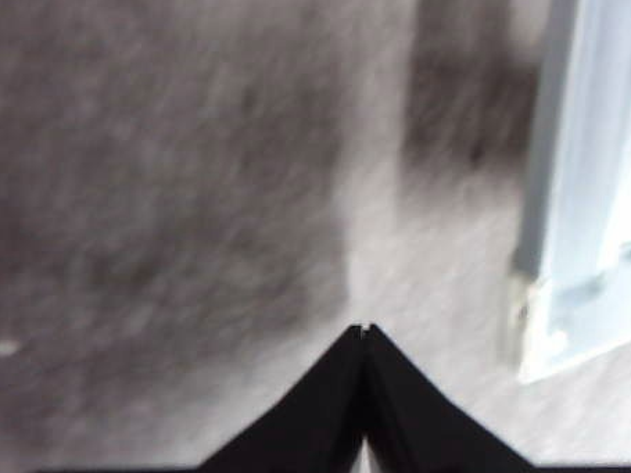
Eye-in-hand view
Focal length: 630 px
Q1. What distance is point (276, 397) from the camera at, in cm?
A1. The depth is 13.9 centimeters.

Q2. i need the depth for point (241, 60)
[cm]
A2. Approximately 11.4 centimeters.

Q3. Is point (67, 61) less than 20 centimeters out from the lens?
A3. Yes

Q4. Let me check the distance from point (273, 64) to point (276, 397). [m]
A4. Estimated: 0.070 meters.

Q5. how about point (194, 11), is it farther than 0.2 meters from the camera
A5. No

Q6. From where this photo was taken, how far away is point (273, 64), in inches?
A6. 4.6 inches from the camera.

